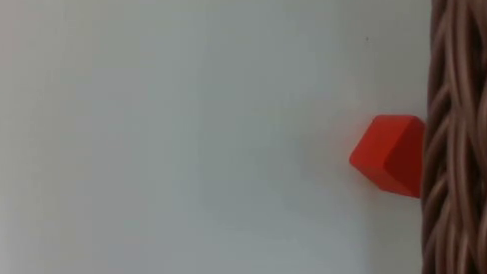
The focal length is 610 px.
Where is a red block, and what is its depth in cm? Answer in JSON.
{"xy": [388, 154], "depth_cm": 29.4}
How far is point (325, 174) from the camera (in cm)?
31.2
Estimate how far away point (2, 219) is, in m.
0.251
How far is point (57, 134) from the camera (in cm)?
25.8
